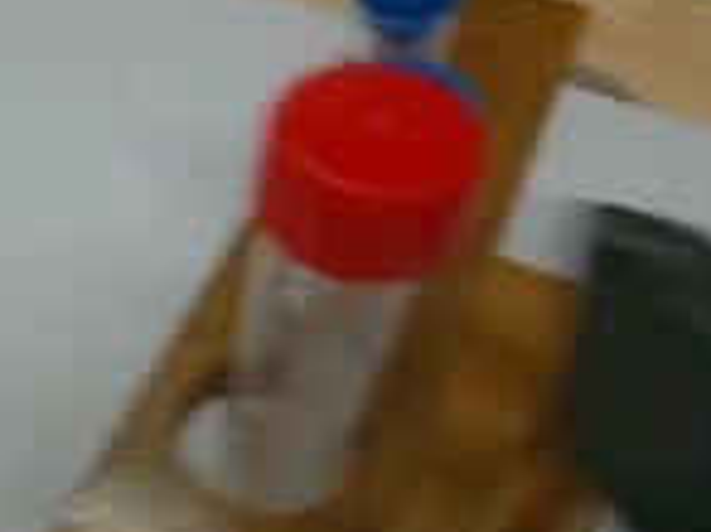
Distance of pixel column 50, row 205 from the lens (centimeters)? Digits only.

26.2

Tell me how far into the scene pixel column 60, row 316 sits, measured from the camera. Report lengths in centimeters. Digits only.

24.0

Which is closer: pixel column 268, row 171, pixel column 36, row 142?

pixel column 268, row 171

the depth at pixel column 205, row 268 (centimeters)? Digits only.

25.5

Please report the distance between the lens and pixel column 21, row 224. Report lengths in centimeters. Digits only.

25.7

What depth would a depth sensor at the camera report for pixel column 495, row 379 (centimeters)? Digits only.

22.8

